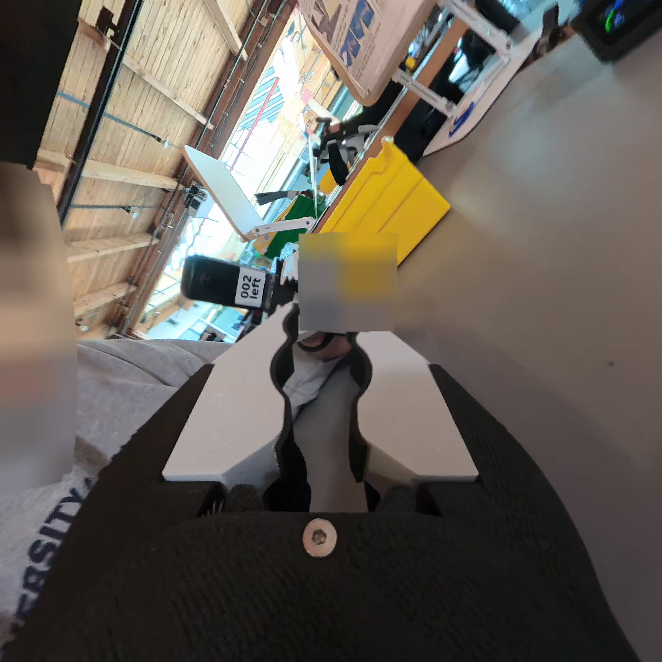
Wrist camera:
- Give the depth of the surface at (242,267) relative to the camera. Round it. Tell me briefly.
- Estimated at 0.30 m.
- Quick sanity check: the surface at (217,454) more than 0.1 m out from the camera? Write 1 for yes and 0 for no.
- 0
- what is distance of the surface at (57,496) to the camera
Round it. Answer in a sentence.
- It's 0.24 m away.
